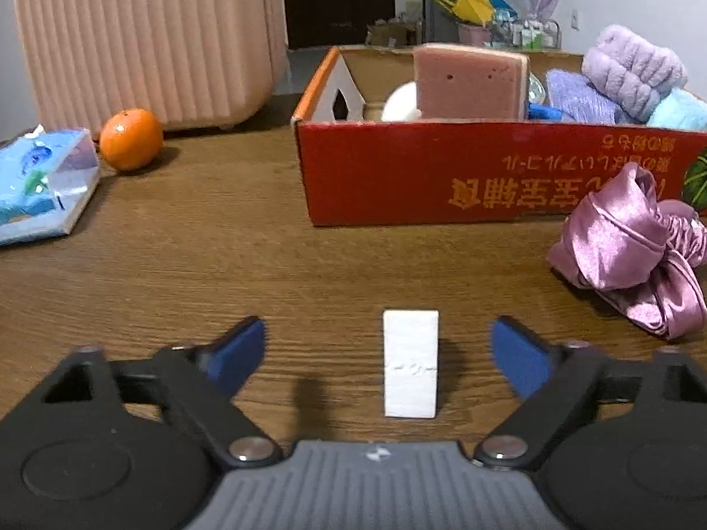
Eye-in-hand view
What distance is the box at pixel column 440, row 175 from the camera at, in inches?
It's about 9.7 inches away.

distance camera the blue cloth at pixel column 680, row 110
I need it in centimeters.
24.0 centimeters or so.

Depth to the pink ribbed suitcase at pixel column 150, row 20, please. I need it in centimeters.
About 34.5 centimeters from the camera.

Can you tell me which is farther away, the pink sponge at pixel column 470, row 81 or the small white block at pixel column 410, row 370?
My answer is the pink sponge.

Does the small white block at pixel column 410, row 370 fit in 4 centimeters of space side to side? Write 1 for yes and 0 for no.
1

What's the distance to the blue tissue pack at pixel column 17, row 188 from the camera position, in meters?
I'd estimate 0.243 meters.

